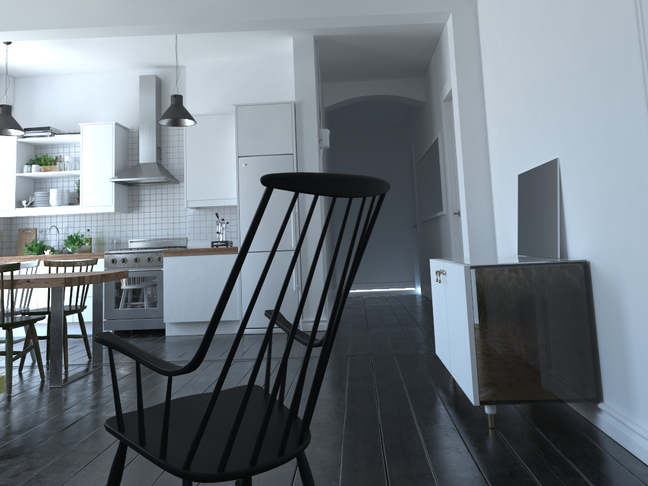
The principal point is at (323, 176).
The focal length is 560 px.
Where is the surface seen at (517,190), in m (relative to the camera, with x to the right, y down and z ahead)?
(1.22, 0.09, 3.49)

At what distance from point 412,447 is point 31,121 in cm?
633

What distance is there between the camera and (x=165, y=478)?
6.91 ft

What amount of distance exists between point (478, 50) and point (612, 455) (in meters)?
3.04

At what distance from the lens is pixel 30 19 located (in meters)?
4.63

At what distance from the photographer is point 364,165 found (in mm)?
10657

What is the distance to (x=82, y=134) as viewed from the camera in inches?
253

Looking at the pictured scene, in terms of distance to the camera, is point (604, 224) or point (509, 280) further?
point (509, 280)

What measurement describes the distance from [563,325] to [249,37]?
224 inches

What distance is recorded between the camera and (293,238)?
18.5ft

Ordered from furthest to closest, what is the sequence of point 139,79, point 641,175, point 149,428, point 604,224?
1. point 139,79
2. point 604,224
3. point 641,175
4. point 149,428

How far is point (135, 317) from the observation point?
5.87 meters

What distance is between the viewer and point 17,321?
3671 mm

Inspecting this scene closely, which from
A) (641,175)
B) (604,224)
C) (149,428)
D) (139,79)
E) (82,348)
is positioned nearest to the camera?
(149,428)

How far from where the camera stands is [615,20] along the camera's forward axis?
2.16m

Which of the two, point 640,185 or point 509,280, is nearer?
point 640,185

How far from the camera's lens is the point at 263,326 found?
18.3 ft

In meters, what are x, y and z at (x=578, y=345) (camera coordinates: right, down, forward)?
(3.53, 2.34, 7.72)

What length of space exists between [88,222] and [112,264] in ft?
3.34

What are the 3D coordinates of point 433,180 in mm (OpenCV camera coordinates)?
(1401, 52, 7109)

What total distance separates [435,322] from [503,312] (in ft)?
12.8

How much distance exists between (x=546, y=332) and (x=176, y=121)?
5494mm
